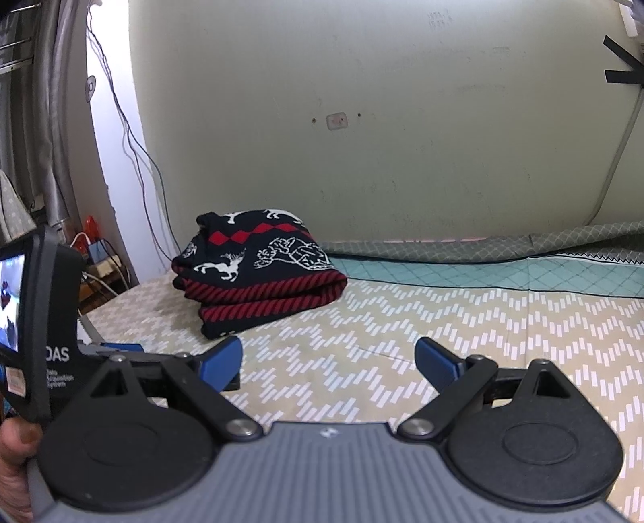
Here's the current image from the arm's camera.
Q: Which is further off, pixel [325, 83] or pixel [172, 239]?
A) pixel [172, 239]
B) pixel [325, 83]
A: A
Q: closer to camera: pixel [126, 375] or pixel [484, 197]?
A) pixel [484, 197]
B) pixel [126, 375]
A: B
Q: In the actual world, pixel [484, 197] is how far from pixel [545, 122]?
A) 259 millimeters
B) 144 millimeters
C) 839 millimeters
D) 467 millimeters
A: B
